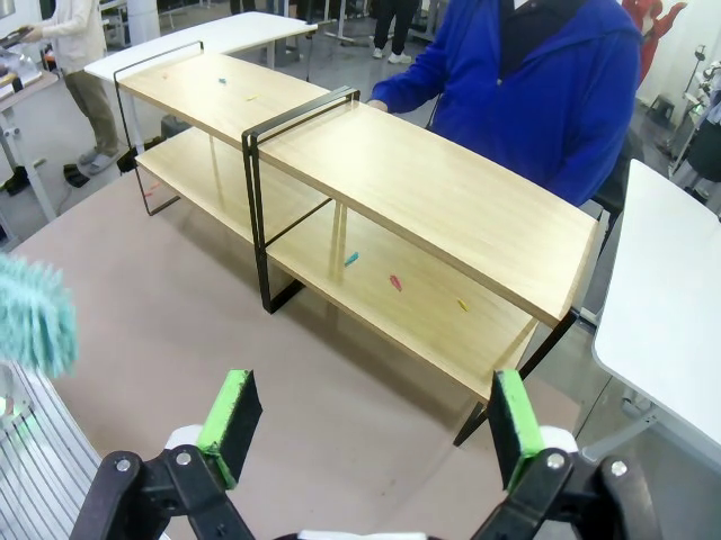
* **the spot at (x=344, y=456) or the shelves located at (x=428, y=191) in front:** shelves located at (x=428, y=191)
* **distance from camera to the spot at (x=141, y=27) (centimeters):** 200
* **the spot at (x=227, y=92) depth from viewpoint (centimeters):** 57
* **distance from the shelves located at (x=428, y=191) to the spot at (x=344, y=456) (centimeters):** 40
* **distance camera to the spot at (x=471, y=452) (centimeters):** 59
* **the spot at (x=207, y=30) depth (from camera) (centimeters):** 185
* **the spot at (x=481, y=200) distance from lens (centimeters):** 45
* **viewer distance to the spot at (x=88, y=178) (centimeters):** 206
